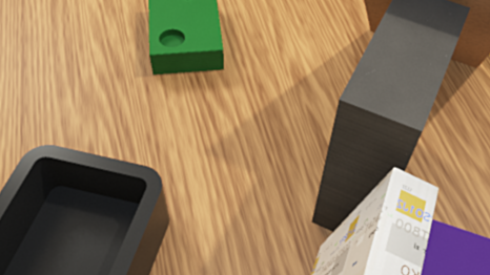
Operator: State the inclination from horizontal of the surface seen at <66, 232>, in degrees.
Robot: 0°
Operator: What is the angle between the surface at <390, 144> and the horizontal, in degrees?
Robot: 90°
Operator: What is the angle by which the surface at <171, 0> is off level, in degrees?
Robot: 0°
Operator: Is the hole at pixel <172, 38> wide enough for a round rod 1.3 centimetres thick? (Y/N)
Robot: Y
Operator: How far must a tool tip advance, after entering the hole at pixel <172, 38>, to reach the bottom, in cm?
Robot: 0.6 centimetres
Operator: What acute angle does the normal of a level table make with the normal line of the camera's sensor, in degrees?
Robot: 36°
